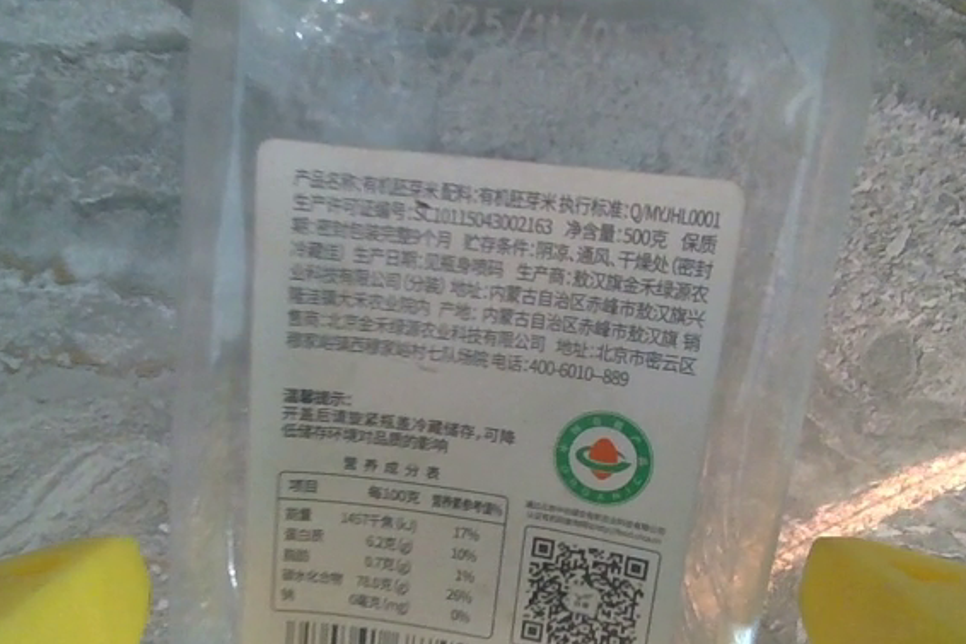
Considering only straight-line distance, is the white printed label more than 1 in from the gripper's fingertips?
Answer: Yep.
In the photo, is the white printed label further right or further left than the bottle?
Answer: Left.
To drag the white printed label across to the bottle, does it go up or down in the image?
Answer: Up.
